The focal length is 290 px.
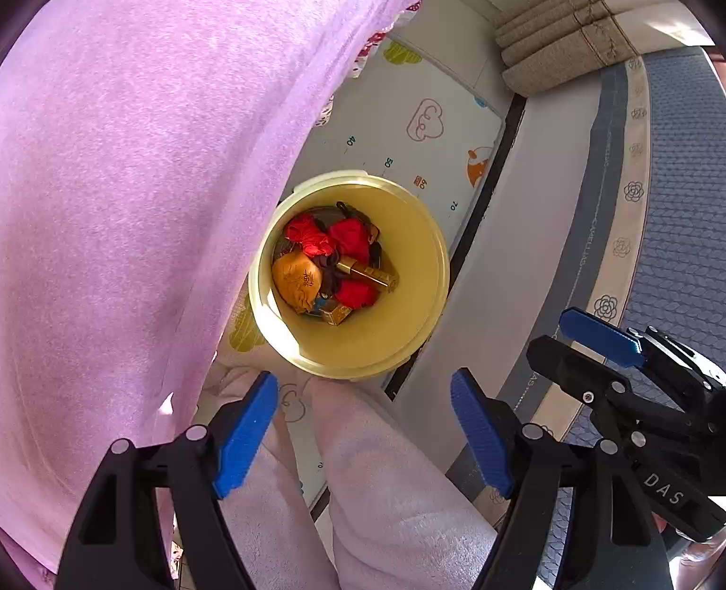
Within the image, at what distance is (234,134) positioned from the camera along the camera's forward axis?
0.122 meters

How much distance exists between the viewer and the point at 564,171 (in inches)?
17.27

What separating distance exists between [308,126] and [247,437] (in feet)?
0.819

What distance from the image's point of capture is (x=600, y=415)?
78mm

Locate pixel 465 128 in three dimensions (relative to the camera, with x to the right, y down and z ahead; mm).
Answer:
(277, -454, 661)

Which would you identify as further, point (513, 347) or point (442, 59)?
point (442, 59)

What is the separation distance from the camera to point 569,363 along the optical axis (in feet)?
0.321

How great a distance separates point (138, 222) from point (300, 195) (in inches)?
10.10

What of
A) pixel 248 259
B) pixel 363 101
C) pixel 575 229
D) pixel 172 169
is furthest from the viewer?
pixel 363 101

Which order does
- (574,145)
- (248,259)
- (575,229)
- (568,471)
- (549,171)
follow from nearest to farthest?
(568,471), (248,259), (575,229), (574,145), (549,171)

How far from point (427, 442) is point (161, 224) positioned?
0.583 meters

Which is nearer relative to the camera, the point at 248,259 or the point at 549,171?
the point at 248,259

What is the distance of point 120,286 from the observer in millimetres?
109

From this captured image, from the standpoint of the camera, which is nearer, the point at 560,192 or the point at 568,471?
the point at 568,471

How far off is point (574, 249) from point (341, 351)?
420 mm

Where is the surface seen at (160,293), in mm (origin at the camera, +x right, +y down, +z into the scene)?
(-109, -2, 129)

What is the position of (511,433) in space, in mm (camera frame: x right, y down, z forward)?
(45, 42, 73)

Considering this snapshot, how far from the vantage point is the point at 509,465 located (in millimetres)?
61

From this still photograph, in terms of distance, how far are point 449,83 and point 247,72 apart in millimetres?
758

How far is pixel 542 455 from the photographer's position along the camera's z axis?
0.195 feet

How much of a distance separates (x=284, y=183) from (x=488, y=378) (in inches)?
17.34

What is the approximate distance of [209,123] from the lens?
0.110 m

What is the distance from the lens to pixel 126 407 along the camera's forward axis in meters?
0.128
